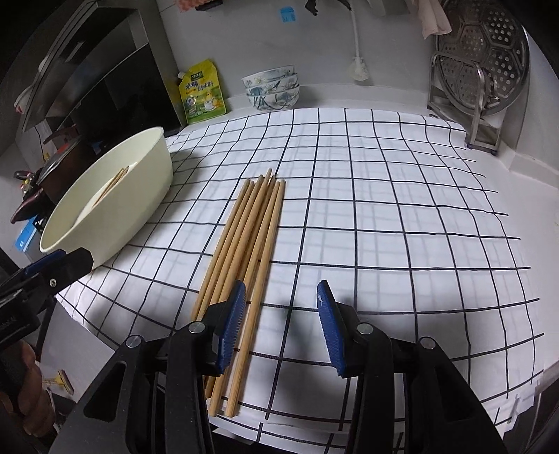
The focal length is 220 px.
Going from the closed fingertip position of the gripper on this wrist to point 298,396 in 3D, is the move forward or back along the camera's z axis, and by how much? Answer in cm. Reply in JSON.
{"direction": "back", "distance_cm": 1.9}

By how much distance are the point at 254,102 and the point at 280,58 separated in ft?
0.540

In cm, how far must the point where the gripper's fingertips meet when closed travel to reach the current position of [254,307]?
3.6

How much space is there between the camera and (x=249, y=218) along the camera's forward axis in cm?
21.5

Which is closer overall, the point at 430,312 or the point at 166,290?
the point at 430,312

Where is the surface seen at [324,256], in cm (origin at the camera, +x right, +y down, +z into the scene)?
(3.6, 1.5, 17.6)

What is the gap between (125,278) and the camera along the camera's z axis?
0.197 metres

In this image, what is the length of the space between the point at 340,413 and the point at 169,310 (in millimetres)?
159

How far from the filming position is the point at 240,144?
0.336m

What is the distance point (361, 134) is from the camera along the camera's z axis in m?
0.300

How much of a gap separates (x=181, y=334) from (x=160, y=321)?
0.118 metres

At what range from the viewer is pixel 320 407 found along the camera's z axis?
0.103 metres

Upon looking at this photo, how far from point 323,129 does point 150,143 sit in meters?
0.323

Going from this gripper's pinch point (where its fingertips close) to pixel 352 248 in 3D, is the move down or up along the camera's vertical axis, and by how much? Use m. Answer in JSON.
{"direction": "up", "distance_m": 0.027}

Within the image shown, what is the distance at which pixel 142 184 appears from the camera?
0.701 feet

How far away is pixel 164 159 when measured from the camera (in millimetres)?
256

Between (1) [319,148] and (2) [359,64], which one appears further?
(2) [359,64]

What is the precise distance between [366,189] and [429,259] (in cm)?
10.3

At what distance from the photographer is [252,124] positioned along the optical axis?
364 mm

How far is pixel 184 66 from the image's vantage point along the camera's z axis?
41.6cm

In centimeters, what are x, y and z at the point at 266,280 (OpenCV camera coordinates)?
(-1.2, 3.4, 17.1)

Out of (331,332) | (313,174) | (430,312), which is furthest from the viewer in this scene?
(313,174)

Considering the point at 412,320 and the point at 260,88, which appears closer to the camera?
the point at 412,320

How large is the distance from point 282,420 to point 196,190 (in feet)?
0.901

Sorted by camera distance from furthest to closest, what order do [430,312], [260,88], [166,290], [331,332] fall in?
[260,88], [166,290], [430,312], [331,332]

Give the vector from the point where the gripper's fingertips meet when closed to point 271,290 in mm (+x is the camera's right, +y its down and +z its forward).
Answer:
(-8, 4, 36)

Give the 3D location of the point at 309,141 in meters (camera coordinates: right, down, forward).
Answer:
(0.044, -0.148, 0.304)
